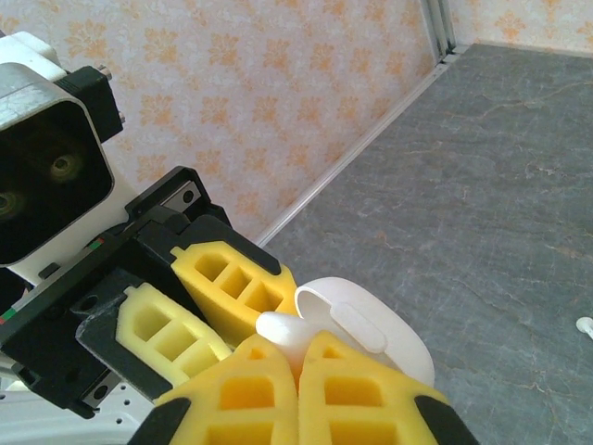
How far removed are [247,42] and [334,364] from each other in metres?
0.608

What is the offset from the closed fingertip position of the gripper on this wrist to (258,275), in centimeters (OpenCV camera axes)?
(-1.5, -1.5, 3.7)

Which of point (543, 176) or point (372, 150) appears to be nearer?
point (543, 176)

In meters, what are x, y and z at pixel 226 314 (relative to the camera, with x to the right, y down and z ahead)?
(-0.025, 0.033, 0.124)

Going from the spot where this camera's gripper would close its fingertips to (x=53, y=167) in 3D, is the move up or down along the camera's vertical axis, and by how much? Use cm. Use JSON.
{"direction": "up", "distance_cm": 5.0}

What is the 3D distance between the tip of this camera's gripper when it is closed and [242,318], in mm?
33

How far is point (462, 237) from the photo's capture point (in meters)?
0.502

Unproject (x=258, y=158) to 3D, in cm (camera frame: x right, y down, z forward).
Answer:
(-7.9, -11.6, 69.7)

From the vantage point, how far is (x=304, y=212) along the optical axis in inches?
26.99

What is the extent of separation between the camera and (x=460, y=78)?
683 millimetres

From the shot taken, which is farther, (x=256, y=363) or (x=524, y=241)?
(x=524, y=241)

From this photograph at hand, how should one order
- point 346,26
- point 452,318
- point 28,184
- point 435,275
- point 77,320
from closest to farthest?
1. point 28,184
2. point 77,320
3. point 452,318
4. point 435,275
5. point 346,26

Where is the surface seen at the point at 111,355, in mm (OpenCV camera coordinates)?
(-56, 41, 107)

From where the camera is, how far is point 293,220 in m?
0.688

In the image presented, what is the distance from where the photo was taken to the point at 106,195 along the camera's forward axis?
0.119 meters

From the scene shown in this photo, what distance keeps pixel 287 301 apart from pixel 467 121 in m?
0.602

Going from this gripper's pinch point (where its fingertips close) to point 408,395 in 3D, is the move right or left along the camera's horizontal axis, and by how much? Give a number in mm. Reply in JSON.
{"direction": "right", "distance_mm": 19}

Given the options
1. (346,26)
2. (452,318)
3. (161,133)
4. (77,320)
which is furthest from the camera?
(346,26)

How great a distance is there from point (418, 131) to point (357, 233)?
9.00 inches

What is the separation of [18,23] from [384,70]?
613mm

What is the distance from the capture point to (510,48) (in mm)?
663

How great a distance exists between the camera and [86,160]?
0.350ft

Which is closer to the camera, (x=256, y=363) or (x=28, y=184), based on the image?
(x=256, y=363)

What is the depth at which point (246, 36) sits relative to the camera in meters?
0.579

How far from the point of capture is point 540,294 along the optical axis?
417 millimetres

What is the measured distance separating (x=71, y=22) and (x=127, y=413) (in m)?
0.477

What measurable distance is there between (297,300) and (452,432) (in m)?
0.064
